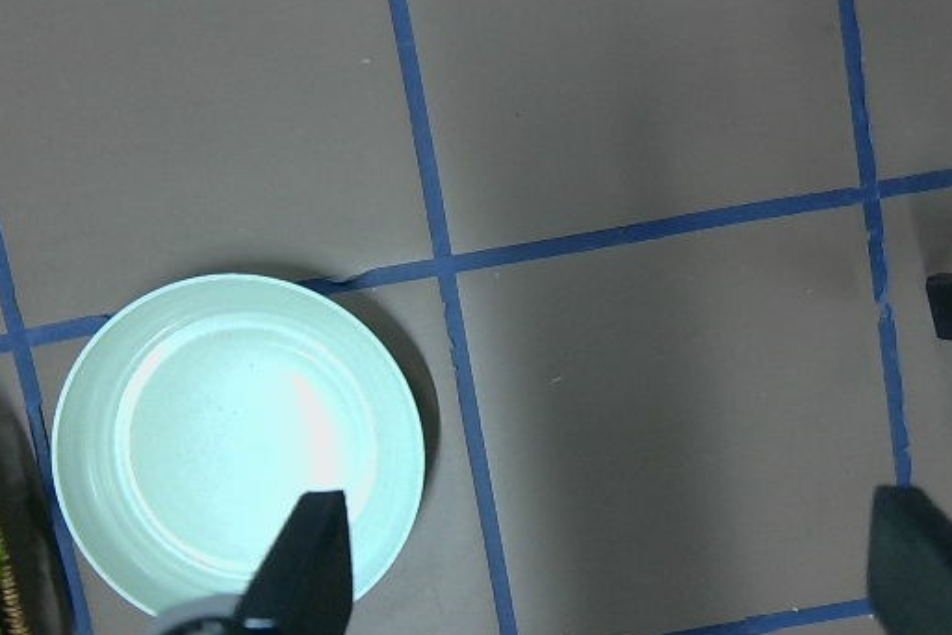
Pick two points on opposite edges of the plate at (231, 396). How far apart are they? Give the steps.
Actual size ≈ 18.6 cm
Opposite edges: (53, 455), (417, 424)
Size in the image = sqrt((417 - 53)^2 + (455 - 424)^2) = 365 px
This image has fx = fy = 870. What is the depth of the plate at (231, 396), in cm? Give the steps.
Distance = focal length * actual size / size in the image = 870 * 18.6 / 365 = 44.3 cm
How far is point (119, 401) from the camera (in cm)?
45.4
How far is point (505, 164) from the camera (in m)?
0.459
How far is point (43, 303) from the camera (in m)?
0.459
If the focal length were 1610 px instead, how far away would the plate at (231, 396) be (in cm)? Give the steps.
Distance = focal length * actual size / size in the image = 1610 * 18.6 / 365 = 82.0 cm
